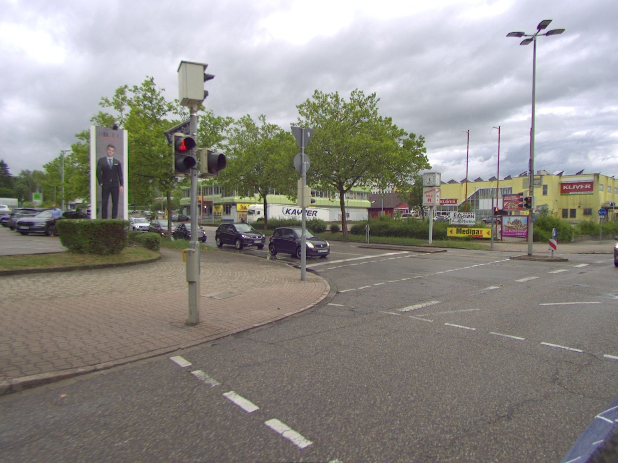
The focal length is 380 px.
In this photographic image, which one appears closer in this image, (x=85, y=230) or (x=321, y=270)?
(x=85, y=230)

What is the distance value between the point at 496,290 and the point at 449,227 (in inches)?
919

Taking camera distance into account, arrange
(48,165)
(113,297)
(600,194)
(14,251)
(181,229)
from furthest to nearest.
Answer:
(600,194) > (48,165) > (181,229) > (14,251) > (113,297)

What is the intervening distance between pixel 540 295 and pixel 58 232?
13.1 m

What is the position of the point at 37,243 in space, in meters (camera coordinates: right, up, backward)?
(-11.23, -0.49, -15.67)

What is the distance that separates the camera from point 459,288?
979 centimetres

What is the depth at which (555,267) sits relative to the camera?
14583 millimetres

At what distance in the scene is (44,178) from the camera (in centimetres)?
6218

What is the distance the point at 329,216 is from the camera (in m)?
78.8

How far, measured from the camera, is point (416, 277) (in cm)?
1201

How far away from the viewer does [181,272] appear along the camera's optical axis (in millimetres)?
11602

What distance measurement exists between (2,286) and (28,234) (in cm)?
1695

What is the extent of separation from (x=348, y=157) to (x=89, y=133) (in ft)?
57.3

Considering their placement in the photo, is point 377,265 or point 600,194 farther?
point 600,194

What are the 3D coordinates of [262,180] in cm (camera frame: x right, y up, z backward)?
(-438, 469, -3631)

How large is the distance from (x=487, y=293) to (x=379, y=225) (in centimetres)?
2725

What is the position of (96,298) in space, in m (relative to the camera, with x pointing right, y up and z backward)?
(-4.02, -1.23, -7.18)

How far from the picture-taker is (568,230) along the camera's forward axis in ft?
111

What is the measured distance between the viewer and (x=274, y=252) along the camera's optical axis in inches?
810

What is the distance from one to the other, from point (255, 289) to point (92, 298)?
3.52m

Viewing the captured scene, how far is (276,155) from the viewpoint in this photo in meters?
37.0

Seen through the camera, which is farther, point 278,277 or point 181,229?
point 181,229

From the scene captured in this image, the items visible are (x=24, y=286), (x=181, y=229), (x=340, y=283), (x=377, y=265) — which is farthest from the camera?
(x=181, y=229)
